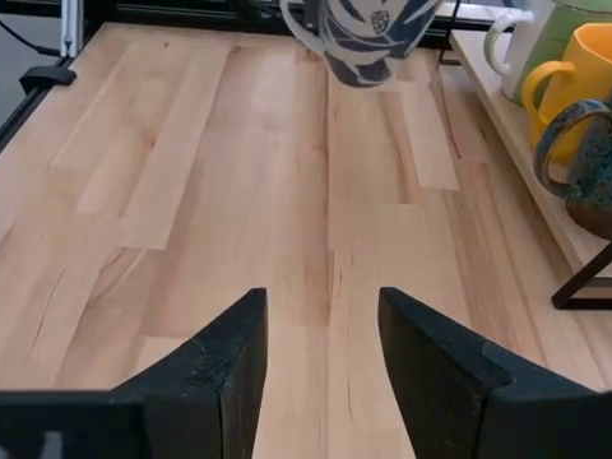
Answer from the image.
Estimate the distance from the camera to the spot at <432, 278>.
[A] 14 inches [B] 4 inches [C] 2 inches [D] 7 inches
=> [A]
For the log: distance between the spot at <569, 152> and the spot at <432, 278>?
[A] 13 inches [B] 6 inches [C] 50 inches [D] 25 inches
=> [B]
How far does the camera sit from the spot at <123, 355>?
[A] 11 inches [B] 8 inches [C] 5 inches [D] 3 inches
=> [A]
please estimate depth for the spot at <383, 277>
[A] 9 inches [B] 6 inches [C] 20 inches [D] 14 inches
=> [D]
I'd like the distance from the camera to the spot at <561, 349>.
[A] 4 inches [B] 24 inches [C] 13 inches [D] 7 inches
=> [C]
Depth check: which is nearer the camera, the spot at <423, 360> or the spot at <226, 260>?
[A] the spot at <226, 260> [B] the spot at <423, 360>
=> [B]
